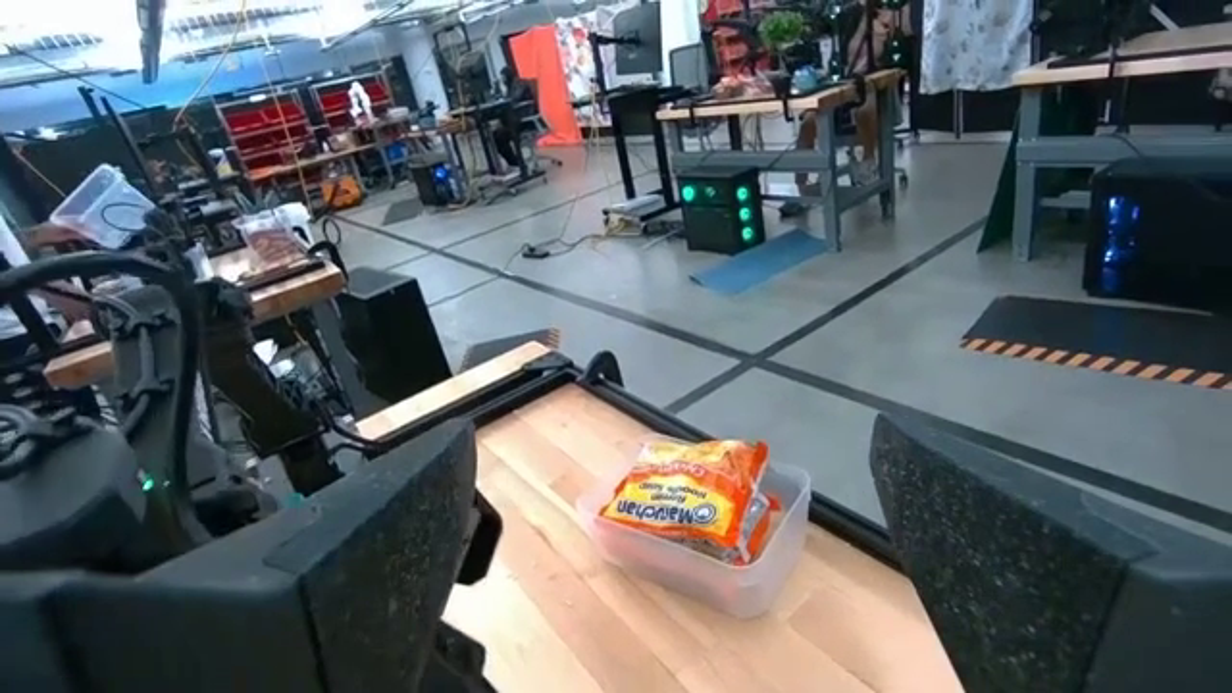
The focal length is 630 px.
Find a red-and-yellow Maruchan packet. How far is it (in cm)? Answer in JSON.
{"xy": [686, 491], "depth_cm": 53.0}
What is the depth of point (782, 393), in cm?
239.7
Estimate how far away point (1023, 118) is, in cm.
269.9
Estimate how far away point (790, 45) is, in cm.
363.2
